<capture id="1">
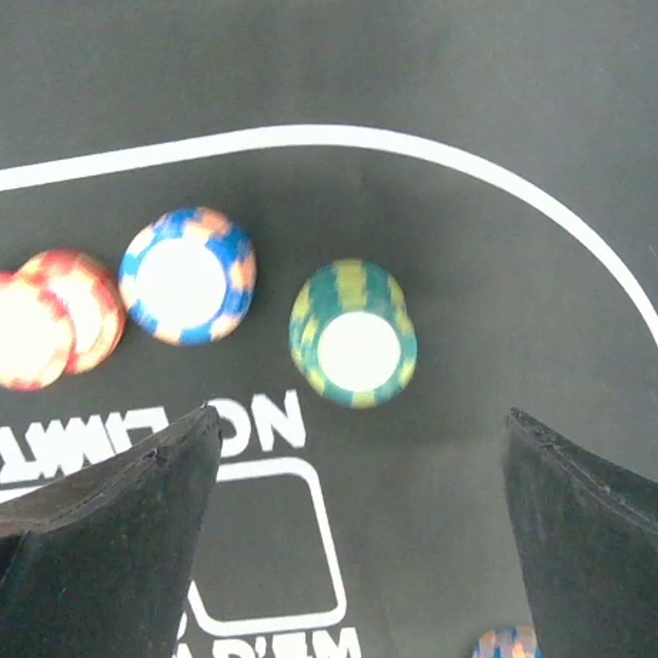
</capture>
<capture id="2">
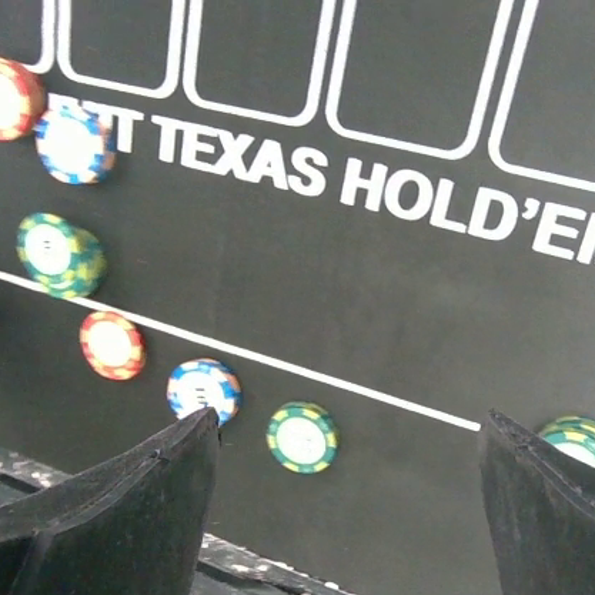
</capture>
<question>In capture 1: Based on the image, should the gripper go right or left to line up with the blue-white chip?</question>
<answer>Left.</answer>
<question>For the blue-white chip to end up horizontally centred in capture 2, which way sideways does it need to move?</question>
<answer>Right.</answer>
